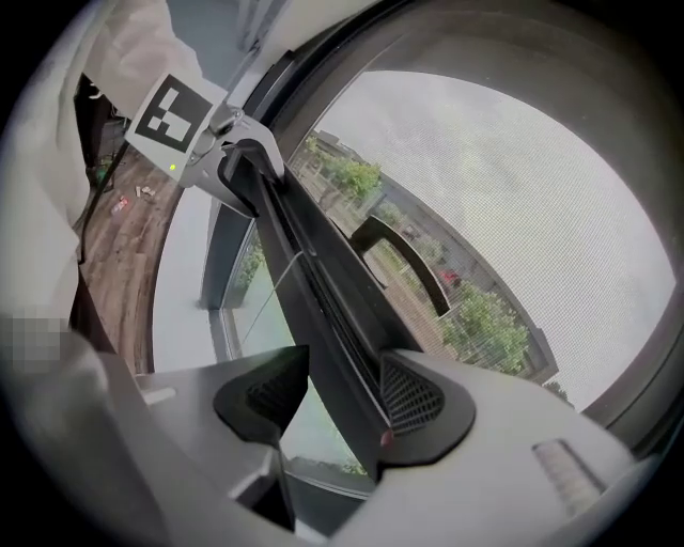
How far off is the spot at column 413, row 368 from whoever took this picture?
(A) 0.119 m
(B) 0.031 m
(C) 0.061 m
C
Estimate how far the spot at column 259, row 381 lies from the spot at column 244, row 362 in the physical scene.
0.015 m
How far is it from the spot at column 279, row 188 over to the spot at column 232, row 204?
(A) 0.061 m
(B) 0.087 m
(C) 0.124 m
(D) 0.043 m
A
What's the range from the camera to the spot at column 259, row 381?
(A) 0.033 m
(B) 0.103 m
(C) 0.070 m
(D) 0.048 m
D
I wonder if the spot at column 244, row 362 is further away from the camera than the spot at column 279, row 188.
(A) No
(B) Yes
A
